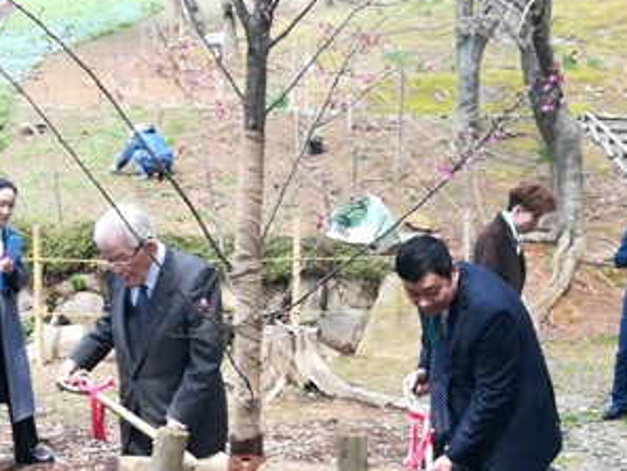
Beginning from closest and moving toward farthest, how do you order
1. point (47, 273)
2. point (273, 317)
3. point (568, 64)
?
1. point (273, 317)
2. point (47, 273)
3. point (568, 64)

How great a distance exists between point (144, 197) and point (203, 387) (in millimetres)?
10396

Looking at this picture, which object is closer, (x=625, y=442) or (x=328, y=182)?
(x=625, y=442)

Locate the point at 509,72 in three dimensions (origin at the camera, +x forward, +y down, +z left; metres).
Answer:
(21.13, -3.12, -3.78)

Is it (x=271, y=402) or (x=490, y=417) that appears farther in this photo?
(x=271, y=402)

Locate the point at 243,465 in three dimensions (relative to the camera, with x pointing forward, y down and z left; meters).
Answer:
(2.98, 0.63, 0.19)

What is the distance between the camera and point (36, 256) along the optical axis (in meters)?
11.0

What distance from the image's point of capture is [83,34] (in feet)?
86.3

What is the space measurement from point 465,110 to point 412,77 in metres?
5.82

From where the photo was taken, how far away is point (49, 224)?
12.3 metres

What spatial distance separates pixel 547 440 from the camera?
4.06 m

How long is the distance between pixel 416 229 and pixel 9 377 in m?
6.39

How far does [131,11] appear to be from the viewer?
29985 millimetres

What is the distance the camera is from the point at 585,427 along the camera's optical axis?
7.89 metres

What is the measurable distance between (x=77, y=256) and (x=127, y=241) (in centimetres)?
837

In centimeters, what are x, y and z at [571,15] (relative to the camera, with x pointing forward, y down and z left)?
(2840, -567, -667)

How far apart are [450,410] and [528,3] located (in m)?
6.14

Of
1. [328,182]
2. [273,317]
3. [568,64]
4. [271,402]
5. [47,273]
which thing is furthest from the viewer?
[568,64]

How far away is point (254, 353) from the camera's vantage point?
3.06 m

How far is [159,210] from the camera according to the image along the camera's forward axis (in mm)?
13832

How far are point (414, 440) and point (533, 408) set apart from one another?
0.69 metres

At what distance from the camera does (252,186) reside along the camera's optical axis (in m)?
3.00

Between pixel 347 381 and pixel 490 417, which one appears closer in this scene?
pixel 490 417
